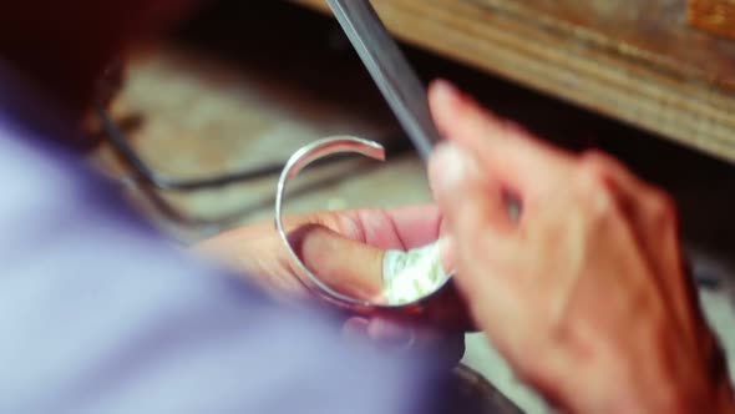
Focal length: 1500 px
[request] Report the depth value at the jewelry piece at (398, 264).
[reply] 18.7in.
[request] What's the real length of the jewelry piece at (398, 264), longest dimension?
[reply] 2.5in.
